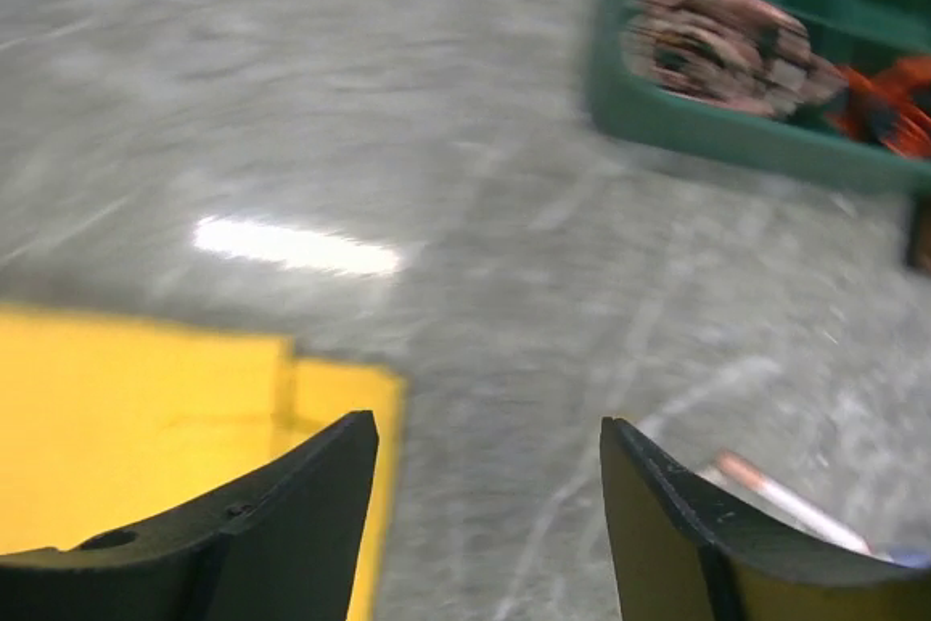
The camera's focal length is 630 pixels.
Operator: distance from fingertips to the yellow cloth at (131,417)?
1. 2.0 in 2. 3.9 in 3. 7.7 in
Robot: 3
